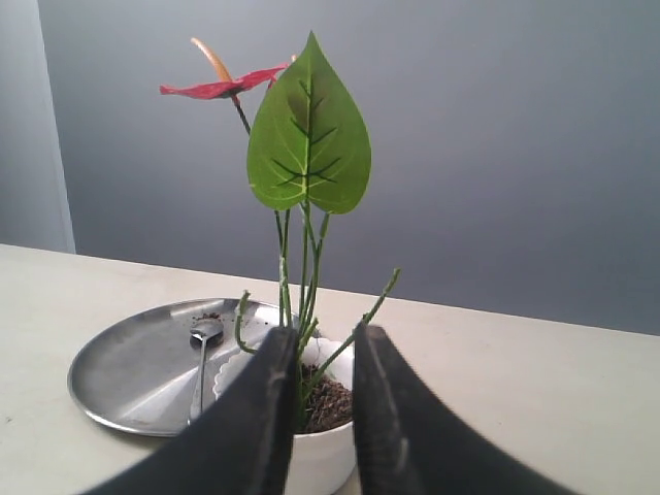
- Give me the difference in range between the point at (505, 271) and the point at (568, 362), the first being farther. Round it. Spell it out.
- Fourteen inches.
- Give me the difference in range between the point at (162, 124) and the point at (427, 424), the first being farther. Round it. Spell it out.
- Thirty-eight inches.
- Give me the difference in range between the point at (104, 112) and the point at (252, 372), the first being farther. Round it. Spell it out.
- Thirty-nine inches.
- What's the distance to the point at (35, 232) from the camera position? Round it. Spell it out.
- Fifty inches.
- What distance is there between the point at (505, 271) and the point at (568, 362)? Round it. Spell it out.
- Fourteen inches.
